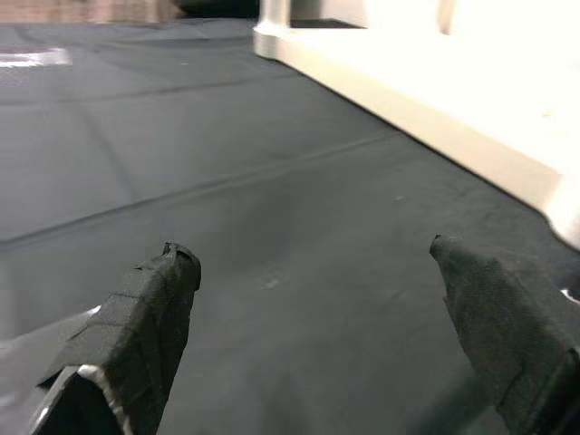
Of the point at (x=130, y=339) and the point at (x=73, y=197), the lower depth value goes to the point at (x=130, y=339).
The camera is separated from the point at (x=280, y=209) by 0.255m.
From the camera's viewpoint, the closer of the point at (x=302, y=145) and the point at (x=346, y=299) is the point at (x=346, y=299).
In this photo, of the point at (x=368, y=272) and the point at (x=392, y=417), the more distant one is the point at (x=368, y=272).
Measured in 3D, the distance from the point at (x=392, y=417) to the point at (x=302, y=145) is 0.240m.
